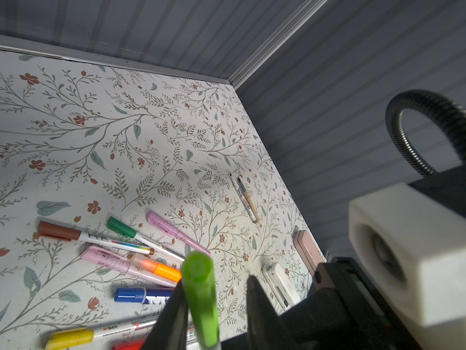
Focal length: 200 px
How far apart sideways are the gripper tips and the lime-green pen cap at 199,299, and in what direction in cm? left: 0.6
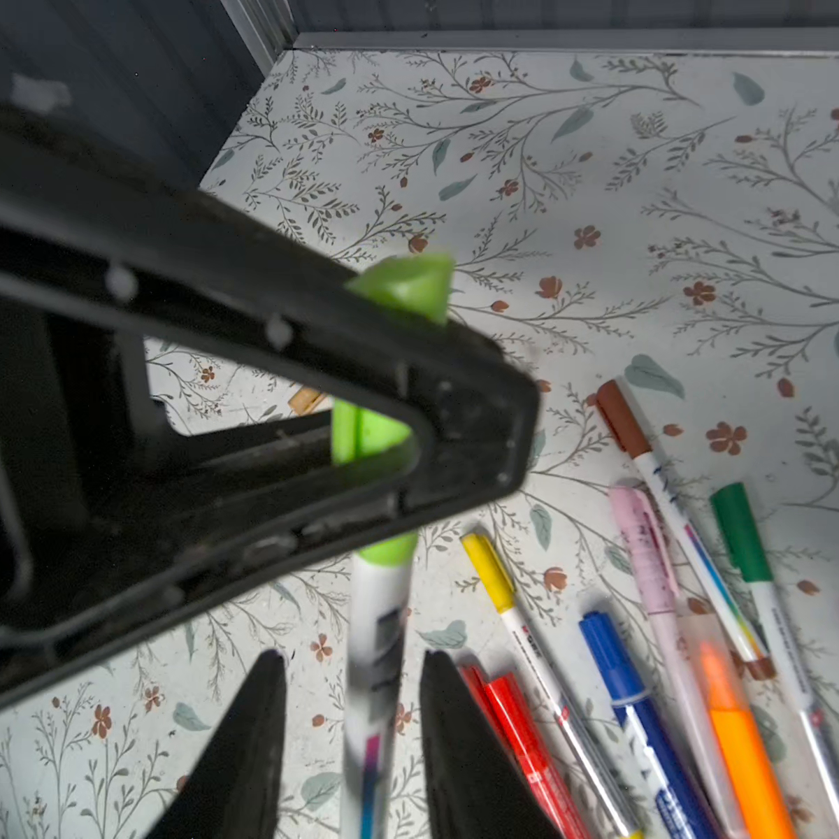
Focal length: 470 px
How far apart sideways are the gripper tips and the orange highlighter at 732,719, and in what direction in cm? right: 15.9
